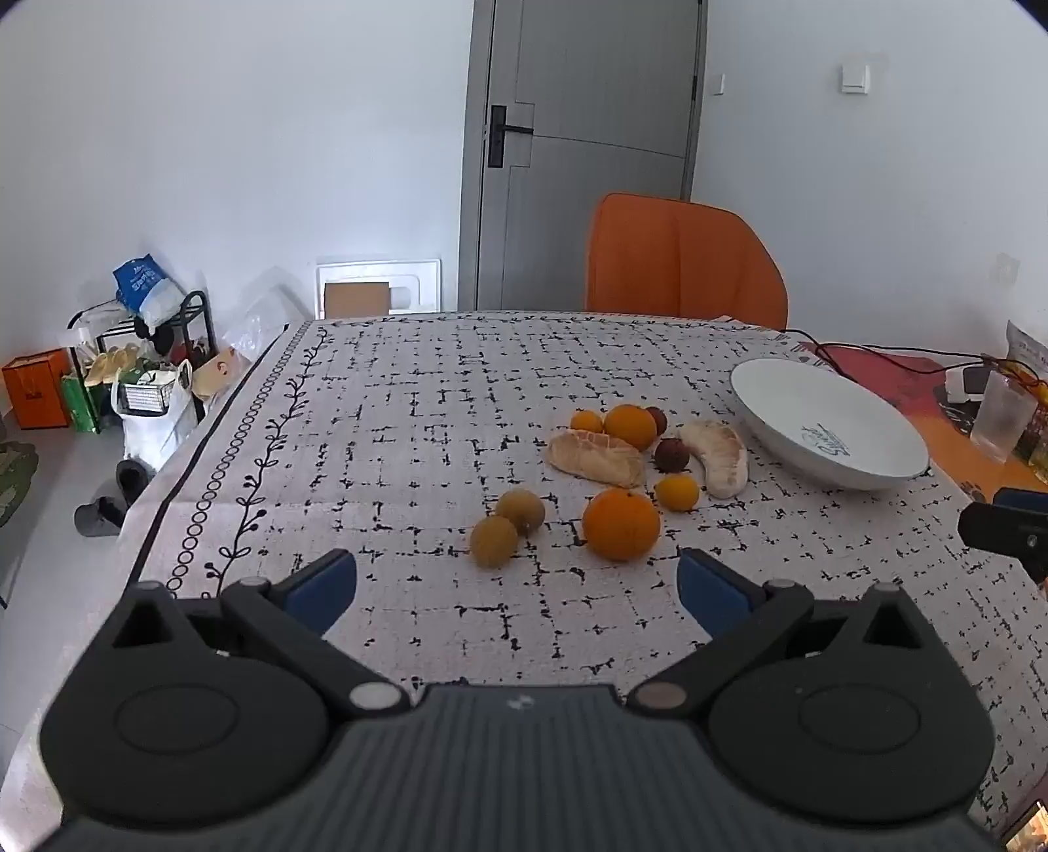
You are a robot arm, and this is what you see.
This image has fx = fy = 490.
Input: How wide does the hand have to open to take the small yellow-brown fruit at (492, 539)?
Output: 2.5 cm
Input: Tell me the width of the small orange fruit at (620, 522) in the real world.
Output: 4.4 cm
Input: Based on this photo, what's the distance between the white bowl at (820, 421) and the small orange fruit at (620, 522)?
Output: 29.9 cm
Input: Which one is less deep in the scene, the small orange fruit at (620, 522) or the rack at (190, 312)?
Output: The small orange fruit
